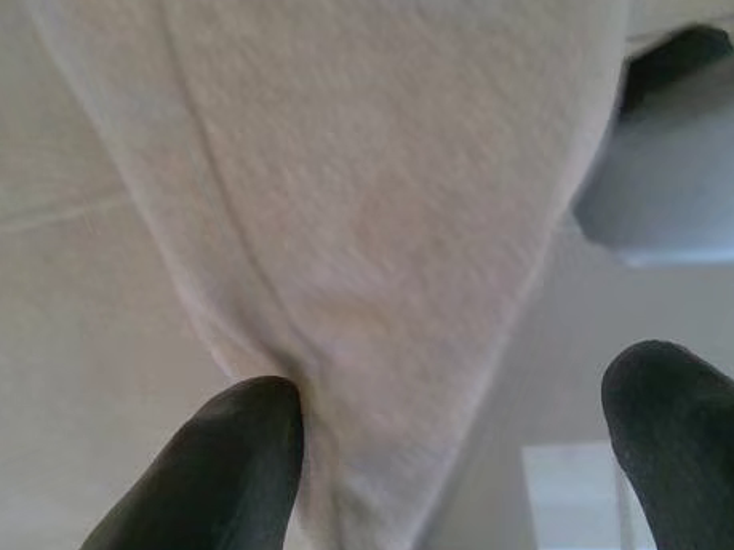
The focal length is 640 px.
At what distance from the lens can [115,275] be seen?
0.260 m

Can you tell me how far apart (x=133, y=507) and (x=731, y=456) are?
0.064 metres

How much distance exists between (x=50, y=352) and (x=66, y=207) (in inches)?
3.01

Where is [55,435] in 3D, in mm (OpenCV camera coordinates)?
(-149, 77, 308)

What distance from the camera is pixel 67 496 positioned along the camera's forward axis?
0.324m

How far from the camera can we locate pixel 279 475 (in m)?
0.081

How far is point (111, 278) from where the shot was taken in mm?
262

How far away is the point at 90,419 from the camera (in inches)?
11.77

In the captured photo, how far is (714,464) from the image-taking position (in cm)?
6.9

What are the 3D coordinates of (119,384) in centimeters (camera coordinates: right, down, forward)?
(-11.0, 4.9, 28.7)

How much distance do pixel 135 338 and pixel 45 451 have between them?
0.304 ft

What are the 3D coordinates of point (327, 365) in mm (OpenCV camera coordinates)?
(-5, 12, 85)

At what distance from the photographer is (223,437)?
7.7 cm

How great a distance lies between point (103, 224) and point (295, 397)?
6.88 inches

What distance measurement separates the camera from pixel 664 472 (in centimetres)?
8.2

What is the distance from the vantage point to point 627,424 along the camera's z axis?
0.095 metres
